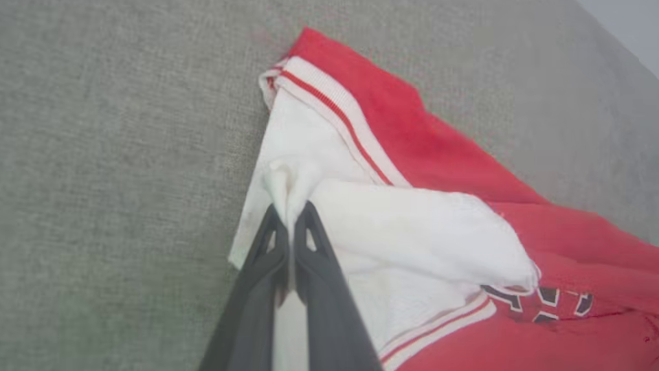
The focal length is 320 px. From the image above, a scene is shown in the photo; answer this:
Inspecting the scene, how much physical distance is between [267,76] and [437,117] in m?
0.116

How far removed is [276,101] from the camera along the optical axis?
146 millimetres

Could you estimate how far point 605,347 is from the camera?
0.882 feet

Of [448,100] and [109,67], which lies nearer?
[109,67]

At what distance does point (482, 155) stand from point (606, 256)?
0.165 meters

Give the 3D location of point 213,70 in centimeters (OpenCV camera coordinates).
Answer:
(-5.5, -5.5, 14.7)

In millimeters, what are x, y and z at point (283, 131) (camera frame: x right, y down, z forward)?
(-22, -25, 146)

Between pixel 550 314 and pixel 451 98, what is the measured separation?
0.581ft

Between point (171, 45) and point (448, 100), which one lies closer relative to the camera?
point (171, 45)

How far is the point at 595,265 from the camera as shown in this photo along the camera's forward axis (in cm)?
26.4

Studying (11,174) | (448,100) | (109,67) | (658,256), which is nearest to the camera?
(11,174)

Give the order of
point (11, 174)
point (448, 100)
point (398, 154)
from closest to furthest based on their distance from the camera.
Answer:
1. point (11, 174)
2. point (398, 154)
3. point (448, 100)

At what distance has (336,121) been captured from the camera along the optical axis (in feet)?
0.518

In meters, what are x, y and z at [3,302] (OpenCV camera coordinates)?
(-0.116, 0.042, 0.100)

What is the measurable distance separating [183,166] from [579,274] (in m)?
0.291

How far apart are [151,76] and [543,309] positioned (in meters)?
0.291

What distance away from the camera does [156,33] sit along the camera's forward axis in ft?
0.450

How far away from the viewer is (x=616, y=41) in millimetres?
413

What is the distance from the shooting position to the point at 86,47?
0.403 feet

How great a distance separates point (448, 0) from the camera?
24.2cm

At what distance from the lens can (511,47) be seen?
269 millimetres

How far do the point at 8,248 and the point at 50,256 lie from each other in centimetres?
1.4

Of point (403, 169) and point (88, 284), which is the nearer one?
point (88, 284)
